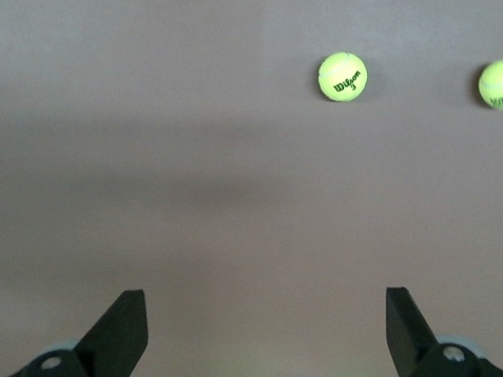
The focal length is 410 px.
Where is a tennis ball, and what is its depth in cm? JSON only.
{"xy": [344, 76], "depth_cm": 55.9}
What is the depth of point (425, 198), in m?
0.644
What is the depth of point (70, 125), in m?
0.629
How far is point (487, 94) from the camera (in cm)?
58.1
